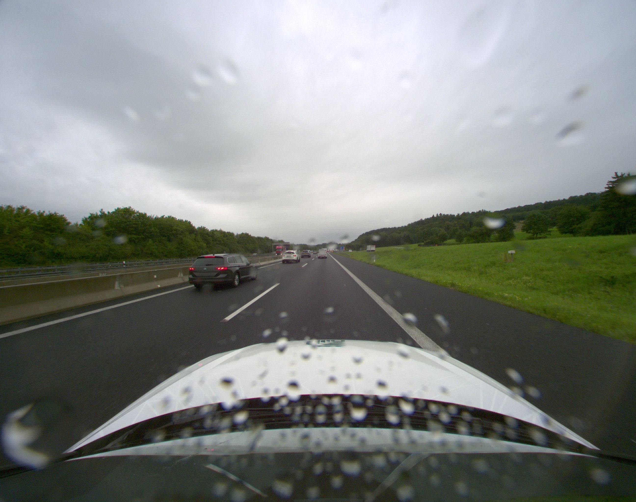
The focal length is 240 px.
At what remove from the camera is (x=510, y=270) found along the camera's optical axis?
11351 mm

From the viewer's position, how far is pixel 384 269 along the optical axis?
18.6m

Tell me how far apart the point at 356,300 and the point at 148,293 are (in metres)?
8.06

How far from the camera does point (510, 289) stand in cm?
872

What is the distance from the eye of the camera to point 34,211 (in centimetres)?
4656

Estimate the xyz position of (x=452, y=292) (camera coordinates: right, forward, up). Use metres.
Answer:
(4.56, 8.31, -1.48)

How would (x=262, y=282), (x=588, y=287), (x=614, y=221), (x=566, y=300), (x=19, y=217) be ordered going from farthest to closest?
(x=614, y=221)
(x=19, y=217)
(x=262, y=282)
(x=588, y=287)
(x=566, y=300)

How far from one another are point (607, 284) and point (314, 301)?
8938mm

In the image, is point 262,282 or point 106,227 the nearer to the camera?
point 262,282

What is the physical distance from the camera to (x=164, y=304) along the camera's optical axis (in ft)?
22.9

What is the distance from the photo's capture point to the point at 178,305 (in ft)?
23.0

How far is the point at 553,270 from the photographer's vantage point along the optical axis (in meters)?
9.90

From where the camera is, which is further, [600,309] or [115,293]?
[115,293]

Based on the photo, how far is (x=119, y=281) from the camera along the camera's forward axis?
331 inches

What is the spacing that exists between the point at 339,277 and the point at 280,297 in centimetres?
588

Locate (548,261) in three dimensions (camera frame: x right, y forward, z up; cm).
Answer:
(1088, 1148, -57)

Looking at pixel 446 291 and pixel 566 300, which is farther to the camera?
pixel 446 291

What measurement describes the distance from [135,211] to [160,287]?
69.8 metres

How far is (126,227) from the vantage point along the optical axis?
58.6 metres

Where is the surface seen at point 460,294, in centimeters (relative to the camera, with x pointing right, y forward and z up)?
(460, 792, -149)

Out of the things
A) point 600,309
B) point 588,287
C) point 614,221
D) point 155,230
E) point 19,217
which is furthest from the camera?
point 155,230

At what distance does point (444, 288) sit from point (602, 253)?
7.62 meters

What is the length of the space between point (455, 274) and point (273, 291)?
1014 cm
